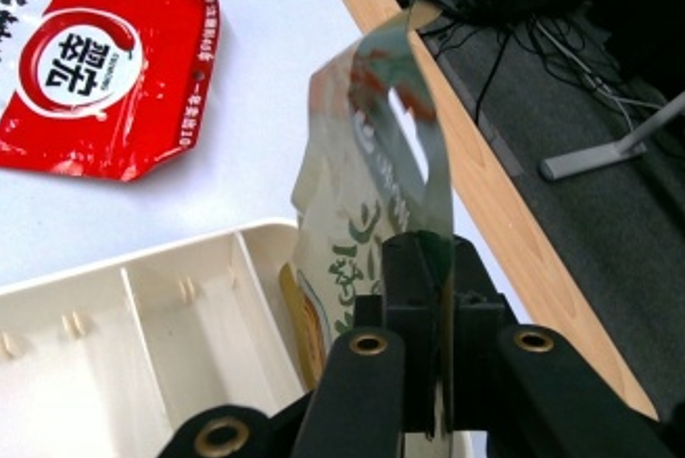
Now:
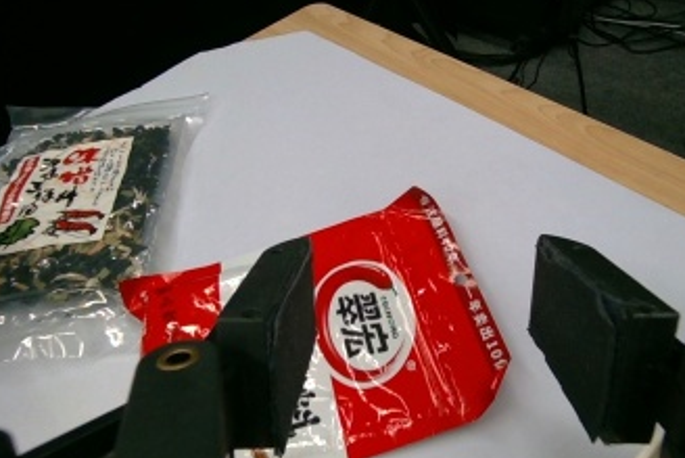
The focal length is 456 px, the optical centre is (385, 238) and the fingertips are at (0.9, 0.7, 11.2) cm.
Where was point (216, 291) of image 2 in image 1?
out of view
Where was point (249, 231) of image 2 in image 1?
out of view
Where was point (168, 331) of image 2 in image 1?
out of view
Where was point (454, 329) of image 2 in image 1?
[162, 107]
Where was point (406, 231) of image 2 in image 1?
[178, 15]
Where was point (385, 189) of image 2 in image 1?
out of view
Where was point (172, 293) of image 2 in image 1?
out of view
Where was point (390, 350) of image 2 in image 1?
[90, 96]
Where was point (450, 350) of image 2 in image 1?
[146, 121]
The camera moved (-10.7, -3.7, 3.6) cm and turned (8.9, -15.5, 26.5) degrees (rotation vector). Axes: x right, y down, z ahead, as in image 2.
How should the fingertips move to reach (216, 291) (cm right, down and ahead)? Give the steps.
Match in image 1: out of view, so can't triangulate
Estimated depth ≈ 29.3 cm
Right of the camera = (x - centre x) × depth / focal length = (216 - 385) × 29.3 / 456 = -10.9 cm
Down from the camera = (y - centre y) × depth / focal length = (291 - 238) × 29.3 / 456 = 3.4 cm
From the fingertips = (right, down, depth) - fingertips = (-10.9, 3.4, 29.3) - (0.9, 0.7, 11.2) = (-11.8, 2.7, 18.1) cm
Is that point where the fingertips would close? no
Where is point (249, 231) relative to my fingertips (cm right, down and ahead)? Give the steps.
Match in image 1: out of view, so can't triangulate
Estimated depth ≈ 34.5 cm
Right of the camera = (x - centre x) × depth / focal length = (249 - 385) × 34.5 / 456 = -10.3 cm
Down from the camera = (y - centre y) × depth / focal length = (231 - 238) × 34.5 / 456 = -0.5 cm
From the fingertips = (right, down, depth) - fingertips = (-10.3, -0.5, 34.5) - (0.9, 0.7, 11.2) = (-11.2, -1.2, 23.3) cm
Is that point where the fingertips would close? no
